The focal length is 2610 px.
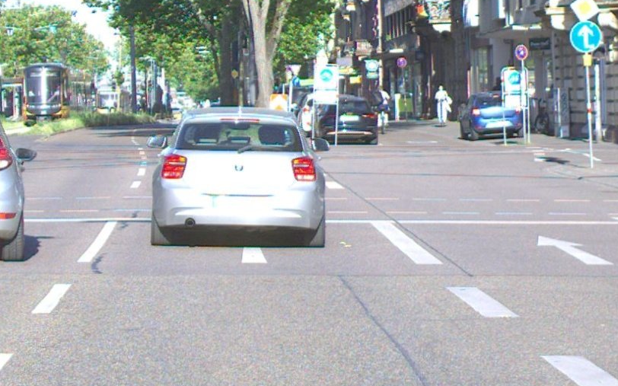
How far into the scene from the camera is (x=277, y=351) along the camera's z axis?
1548cm

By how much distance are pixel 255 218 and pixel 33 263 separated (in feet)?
10.3

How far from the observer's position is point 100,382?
45.4 feet

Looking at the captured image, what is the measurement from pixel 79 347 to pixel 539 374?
2945 millimetres

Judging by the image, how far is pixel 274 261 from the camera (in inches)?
944

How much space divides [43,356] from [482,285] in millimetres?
6614

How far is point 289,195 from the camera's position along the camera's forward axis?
25.8m

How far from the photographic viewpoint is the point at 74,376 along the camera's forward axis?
46.6 ft

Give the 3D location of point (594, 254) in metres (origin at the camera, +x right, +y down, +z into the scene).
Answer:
(2.78, 0.59, 25.45)

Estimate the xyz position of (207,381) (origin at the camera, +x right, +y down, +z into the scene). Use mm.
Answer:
(-538, 993, 13817)

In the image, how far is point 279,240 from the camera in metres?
27.2

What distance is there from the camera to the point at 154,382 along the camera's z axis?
45.5 feet

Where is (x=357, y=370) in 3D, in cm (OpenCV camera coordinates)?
(27, 98, 1461)

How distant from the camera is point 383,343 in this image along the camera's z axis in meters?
16.1

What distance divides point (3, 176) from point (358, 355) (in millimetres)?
8843

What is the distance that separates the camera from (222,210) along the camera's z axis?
2594 cm
